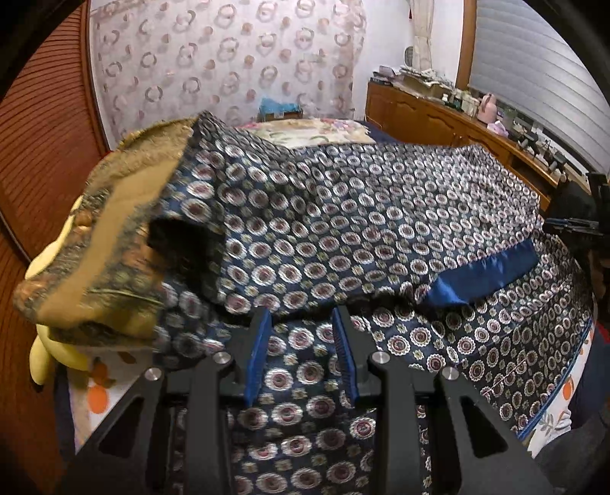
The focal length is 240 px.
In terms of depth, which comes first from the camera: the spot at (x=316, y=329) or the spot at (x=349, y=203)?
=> spot at (x=316, y=329)
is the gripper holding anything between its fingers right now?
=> no, nothing's between them
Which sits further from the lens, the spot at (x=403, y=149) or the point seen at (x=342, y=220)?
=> spot at (x=403, y=149)
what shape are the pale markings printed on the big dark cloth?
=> they're mostly round, like little medallions.
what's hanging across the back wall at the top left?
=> a pale curtain with a ring pattern
